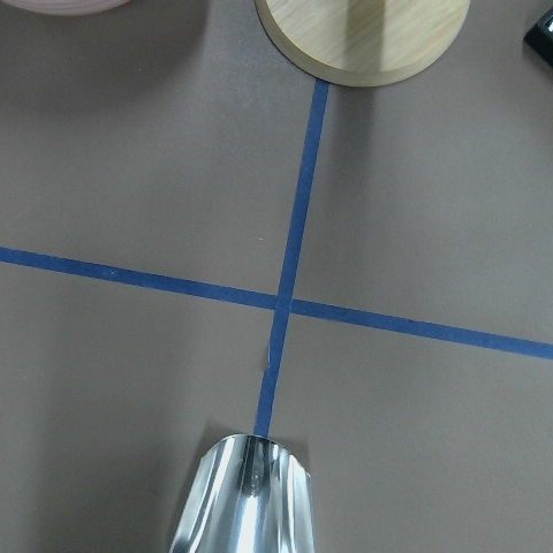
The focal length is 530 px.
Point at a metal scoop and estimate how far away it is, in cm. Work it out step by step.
Pixel: (248, 506)
Edges: (190, 493), (310, 493)
Apparent size = 310 - 190 = 120 px
True size ≈ 7.7 cm
Distance from the camera = focal length · true size / apparent size = 530 · 7.7 / 120 = 34.0 cm
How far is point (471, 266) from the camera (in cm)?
36.4
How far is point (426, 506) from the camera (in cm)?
35.4
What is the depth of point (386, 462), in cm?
35.6
